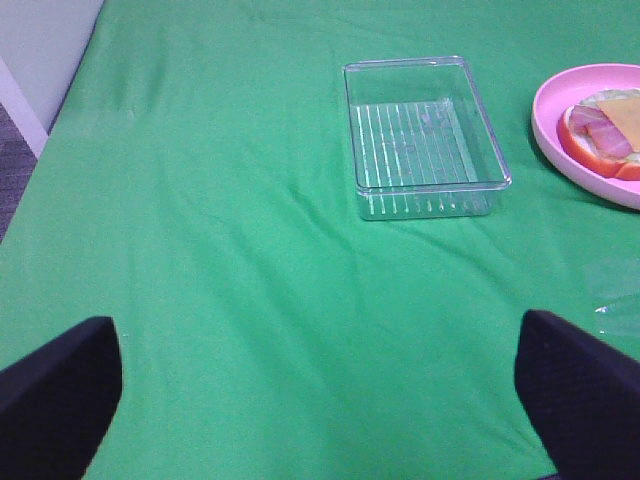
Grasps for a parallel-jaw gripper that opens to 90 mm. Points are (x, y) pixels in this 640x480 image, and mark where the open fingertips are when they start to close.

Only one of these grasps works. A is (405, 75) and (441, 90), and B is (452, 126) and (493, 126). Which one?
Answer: B

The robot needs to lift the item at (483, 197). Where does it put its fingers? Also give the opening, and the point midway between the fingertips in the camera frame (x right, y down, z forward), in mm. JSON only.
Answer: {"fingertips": [[451, 140], [504, 142]], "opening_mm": 52, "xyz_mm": [160, -77, 497]}

